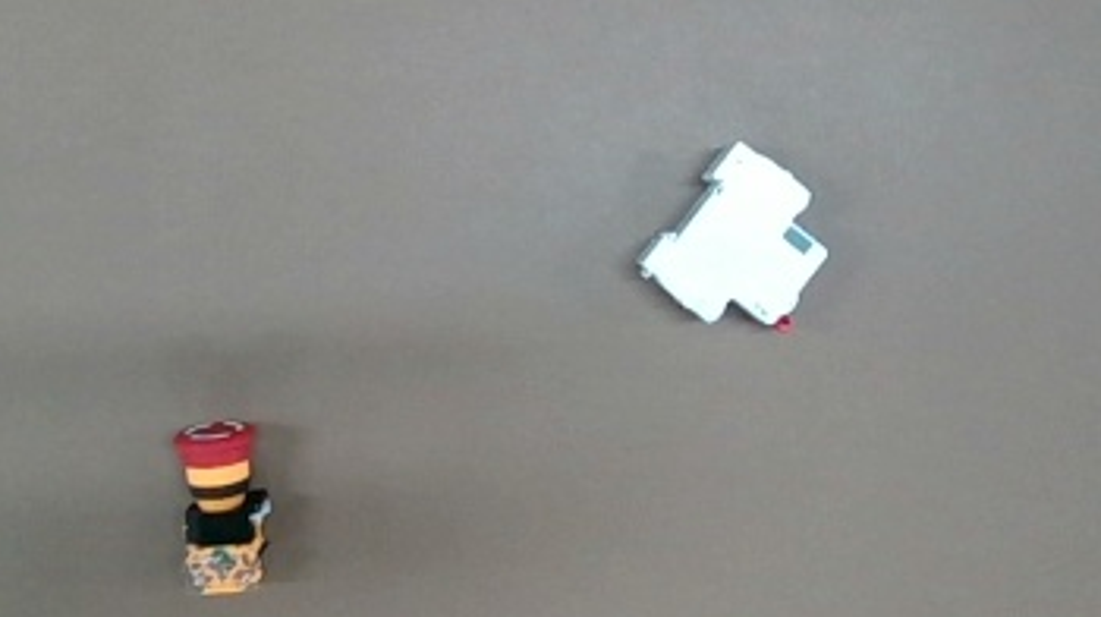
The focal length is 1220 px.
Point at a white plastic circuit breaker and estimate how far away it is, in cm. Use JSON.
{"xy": [743, 256], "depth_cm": 56.2}
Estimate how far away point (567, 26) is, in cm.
58.8
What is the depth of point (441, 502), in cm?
59.9
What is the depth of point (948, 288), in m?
0.601
